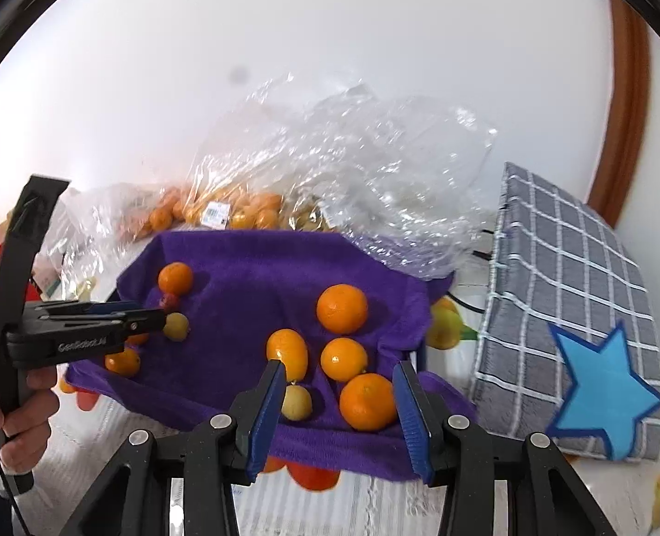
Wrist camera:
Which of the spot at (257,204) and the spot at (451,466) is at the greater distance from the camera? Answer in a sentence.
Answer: I'd go with the spot at (257,204).
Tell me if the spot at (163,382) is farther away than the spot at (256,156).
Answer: no
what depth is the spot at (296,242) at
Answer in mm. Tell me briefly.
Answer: Roughly 309 millimetres.
